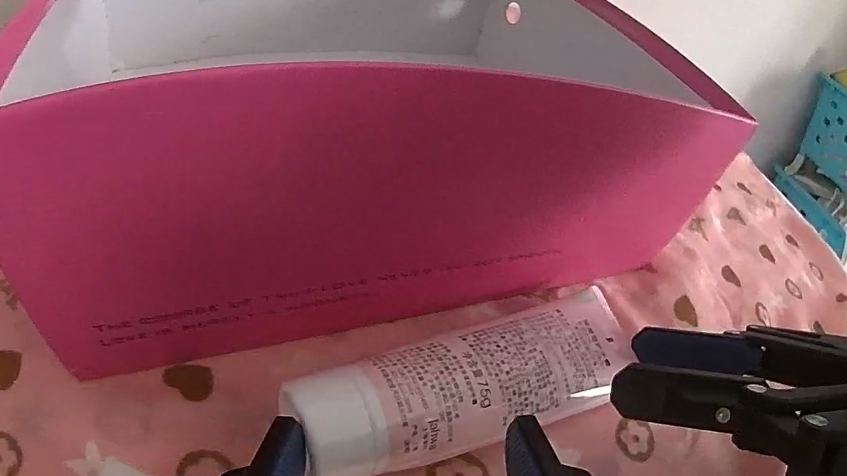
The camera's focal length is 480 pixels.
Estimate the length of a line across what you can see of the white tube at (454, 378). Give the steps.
Actual size ≈ 3.7 cm
Opposite edges: (441, 336), (476, 447)
Size in pixels = √((476 - 441)² + (447 - 336)²) = 116 px
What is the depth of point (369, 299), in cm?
16.6
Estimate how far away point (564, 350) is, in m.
0.16
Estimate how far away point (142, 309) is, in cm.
12.6
